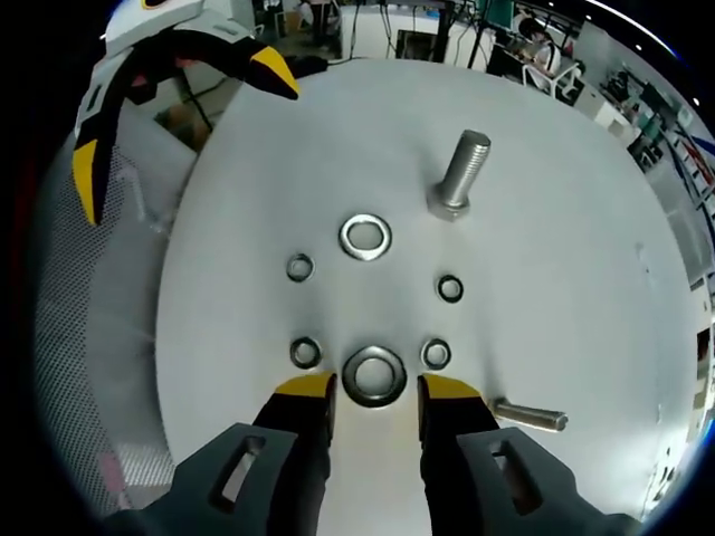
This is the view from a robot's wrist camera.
please estimate depth for the white tabletop @ (257, 180)
In centimeters, please.

17.7 cm.

please estimate depth for the spot at pixel (190, 319)
In centimeters, please.

13.1 cm.

please estimate depth for the spot at pixel (427, 396)
In centimeters, please.

8.3 cm.

please estimate depth for the spot at pixel (234, 280)
In centimeters, please.

14.3 cm.

please estimate depth for the spot at pixel (381, 188)
In centimeters, please.

17.3 cm.

